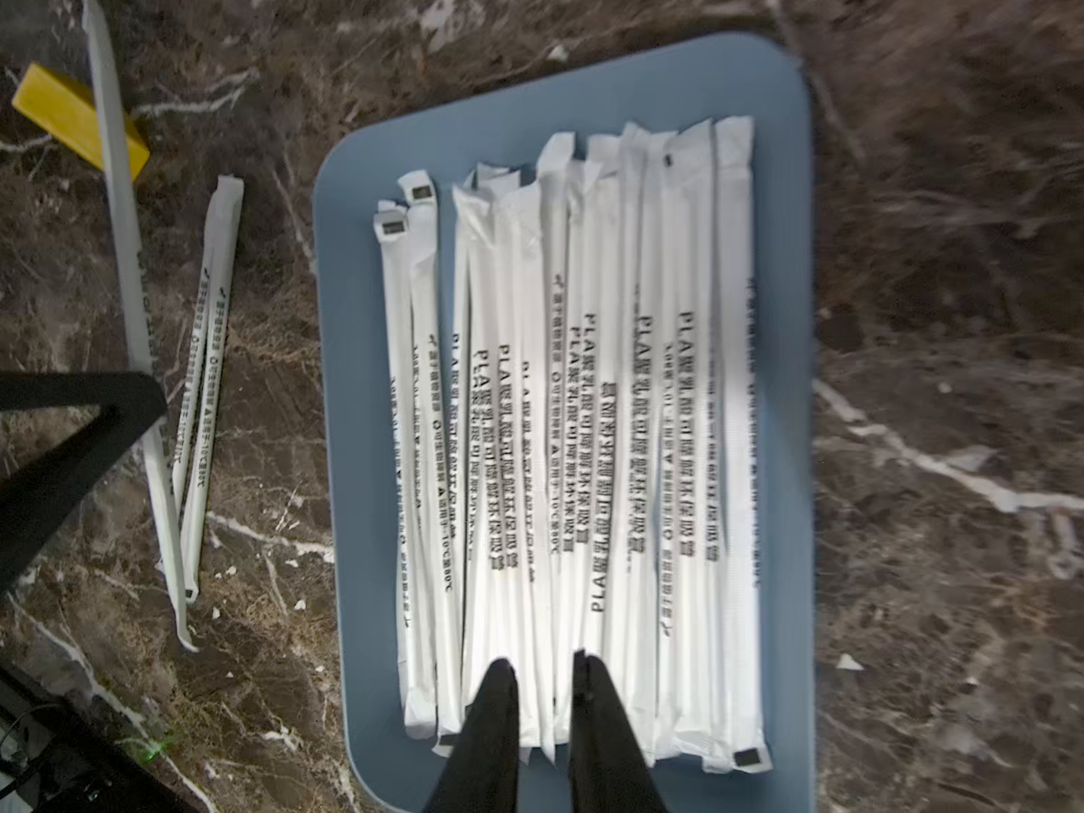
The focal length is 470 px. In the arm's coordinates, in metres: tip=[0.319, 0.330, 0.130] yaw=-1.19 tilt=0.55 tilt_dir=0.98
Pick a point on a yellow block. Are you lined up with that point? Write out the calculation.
Yellow block: pixel (54, 98)
Spot straight below the gripper: (624, 533)
Gap right in the picture ≈ -0.306 m
Gap up in the picture ≈ 0.202 m
Picture right, in the arm's axes = (cos(yaw), sin(yaw)) = (cos(-1.19), sin(-1.19)) = (0.372, -0.928)
Picture up, in the arm's axes = (-sin(yaw), cos(yaw)) = (0.928, 0.372)
Move = gap right * picture right + gap up * picture up = -0.306 * (0.372, -0.928) + 0.202 * (0.928, 0.372) = (0.074, 0.359) m
Goal = tip + move = (0.319, 0.330) + (0.074, 0.359) = (0.393, 0.689) m
Length of the move = sqrt(0.074^2 + 0.359^2) = 0.367 m
Lined up (within 0.02 m)? 0.367 >= 0.02, so no
